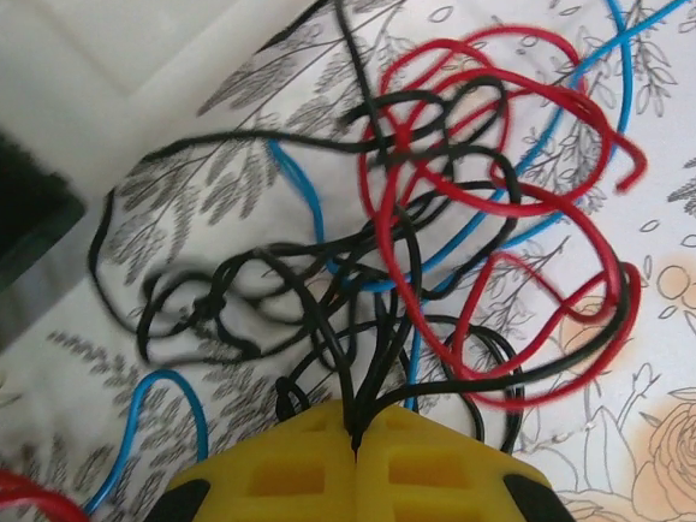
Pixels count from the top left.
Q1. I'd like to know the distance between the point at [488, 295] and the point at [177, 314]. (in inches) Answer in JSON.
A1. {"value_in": 2.8}

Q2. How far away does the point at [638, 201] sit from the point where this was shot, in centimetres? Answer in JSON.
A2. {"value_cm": 11.6}

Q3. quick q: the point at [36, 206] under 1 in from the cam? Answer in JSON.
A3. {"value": false}

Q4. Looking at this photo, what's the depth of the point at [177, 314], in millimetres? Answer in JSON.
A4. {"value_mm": 103}

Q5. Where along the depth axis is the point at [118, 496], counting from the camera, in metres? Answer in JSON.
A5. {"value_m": 0.099}

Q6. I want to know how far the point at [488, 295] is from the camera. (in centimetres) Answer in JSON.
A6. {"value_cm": 11.0}

